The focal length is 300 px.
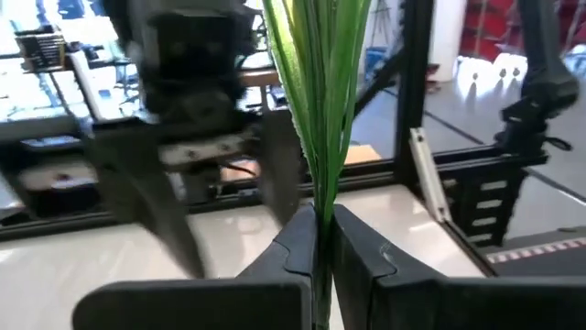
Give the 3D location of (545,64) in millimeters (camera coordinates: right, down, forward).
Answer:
(398, -164, 468)

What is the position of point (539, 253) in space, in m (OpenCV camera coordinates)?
(1.263, 0.444, 1.519)

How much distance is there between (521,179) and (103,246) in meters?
0.739

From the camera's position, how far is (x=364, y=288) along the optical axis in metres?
0.062

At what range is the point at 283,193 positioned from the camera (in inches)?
7.09

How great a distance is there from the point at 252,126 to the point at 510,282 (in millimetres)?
154

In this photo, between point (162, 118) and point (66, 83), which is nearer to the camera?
point (162, 118)

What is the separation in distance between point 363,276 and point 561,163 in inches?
118.65

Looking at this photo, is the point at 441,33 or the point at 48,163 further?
the point at 441,33

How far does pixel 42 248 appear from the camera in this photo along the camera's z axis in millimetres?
453

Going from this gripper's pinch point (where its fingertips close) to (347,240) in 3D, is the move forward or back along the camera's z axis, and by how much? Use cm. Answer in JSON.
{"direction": "back", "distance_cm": 3.3}

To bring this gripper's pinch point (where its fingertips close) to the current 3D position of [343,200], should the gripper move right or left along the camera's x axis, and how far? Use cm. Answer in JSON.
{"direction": "right", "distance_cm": 7.3}

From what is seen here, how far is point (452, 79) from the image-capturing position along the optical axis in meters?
4.253

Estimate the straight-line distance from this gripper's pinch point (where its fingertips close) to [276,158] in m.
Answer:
0.075

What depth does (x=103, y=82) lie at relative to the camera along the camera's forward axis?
3.235 meters

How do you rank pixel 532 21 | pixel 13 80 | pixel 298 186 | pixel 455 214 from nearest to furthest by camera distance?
pixel 298 186 < pixel 532 21 < pixel 455 214 < pixel 13 80

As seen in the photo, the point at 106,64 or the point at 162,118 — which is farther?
the point at 106,64

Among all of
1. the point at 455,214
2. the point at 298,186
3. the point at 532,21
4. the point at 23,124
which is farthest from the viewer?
the point at 455,214

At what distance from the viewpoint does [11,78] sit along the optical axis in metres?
3.016

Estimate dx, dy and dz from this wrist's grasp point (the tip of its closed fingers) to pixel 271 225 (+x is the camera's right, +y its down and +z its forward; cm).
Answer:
(-4.8, 7.2, 35.7)

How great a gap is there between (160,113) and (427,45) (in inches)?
16.09

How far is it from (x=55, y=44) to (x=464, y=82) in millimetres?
4908

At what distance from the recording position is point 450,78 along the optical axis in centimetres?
416.1

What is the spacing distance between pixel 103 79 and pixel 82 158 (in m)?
3.815

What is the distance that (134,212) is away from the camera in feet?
0.486

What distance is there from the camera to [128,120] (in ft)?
0.463

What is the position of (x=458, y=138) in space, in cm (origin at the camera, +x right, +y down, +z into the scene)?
(148.5, -26.3, 269.7)
